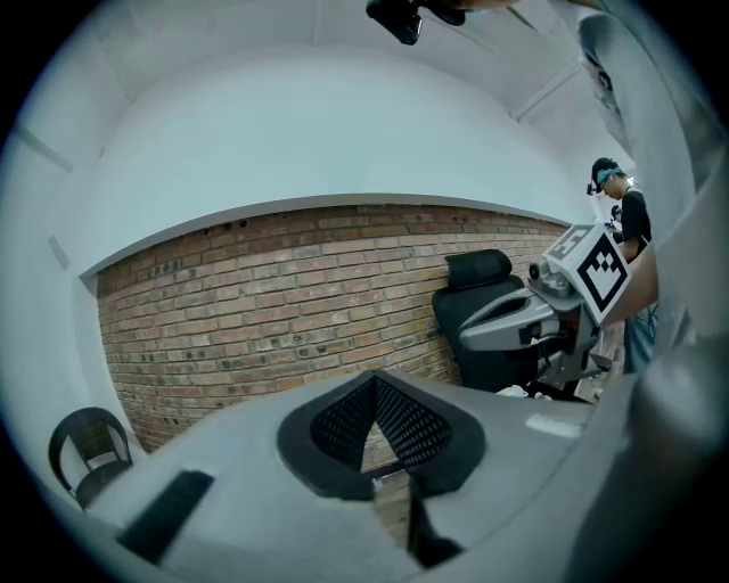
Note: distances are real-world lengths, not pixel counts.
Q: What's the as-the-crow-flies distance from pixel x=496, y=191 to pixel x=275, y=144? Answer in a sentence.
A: Measured in 3D, the distance from pixel x=496, y=191 to pixel x=275, y=144 is 1.170 m.
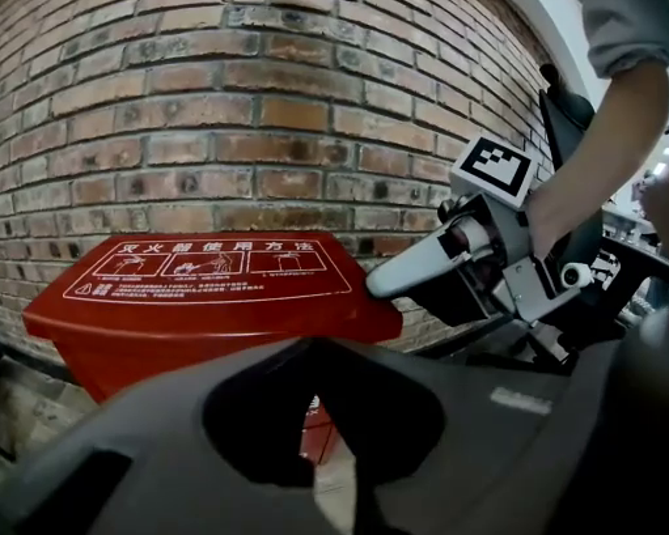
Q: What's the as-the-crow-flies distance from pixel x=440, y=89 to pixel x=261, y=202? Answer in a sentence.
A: Measured in 3D, the distance from pixel x=440, y=89 to pixel x=261, y=202 is 0.460 m.
